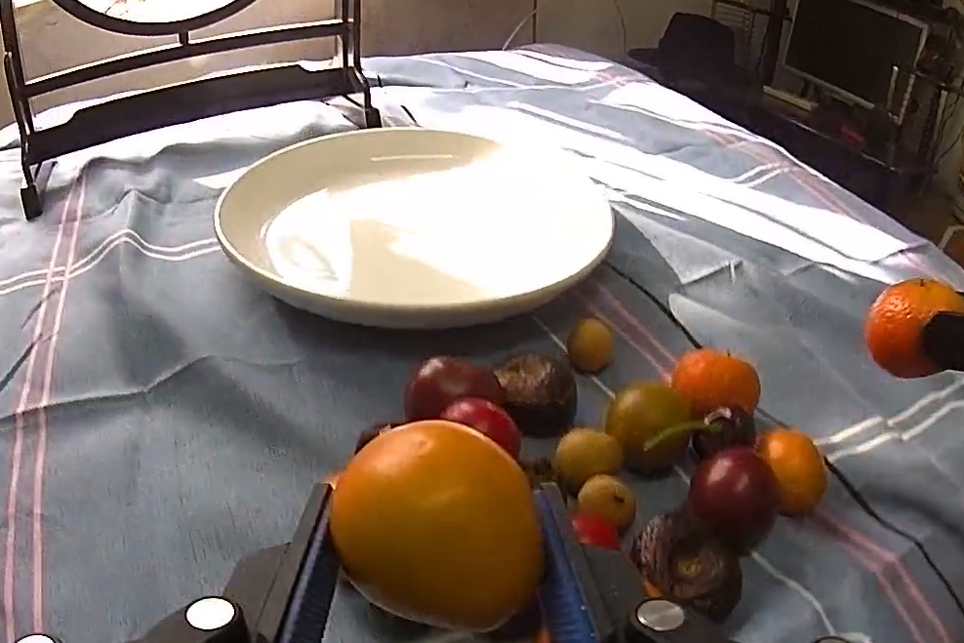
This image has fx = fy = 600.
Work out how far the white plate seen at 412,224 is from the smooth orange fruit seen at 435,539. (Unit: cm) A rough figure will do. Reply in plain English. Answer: The segment joining the white plate seen at 412,224 and the smooth orange fruit seen at 435,539 has a length of 33 cm.
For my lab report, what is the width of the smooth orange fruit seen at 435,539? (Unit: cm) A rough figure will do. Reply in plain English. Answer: Side to side, the width of the smooth orange fruit seen at 435,539 is about 4 cm.
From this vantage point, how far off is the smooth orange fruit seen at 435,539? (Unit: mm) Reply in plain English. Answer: Seen from the camera, the smooth orange fruit seen at 435,539 lies at a depth of 93 mm.
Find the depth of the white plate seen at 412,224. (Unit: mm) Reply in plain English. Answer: Measured from the camera, the white plate seen at 412,224 is 402 mm away.
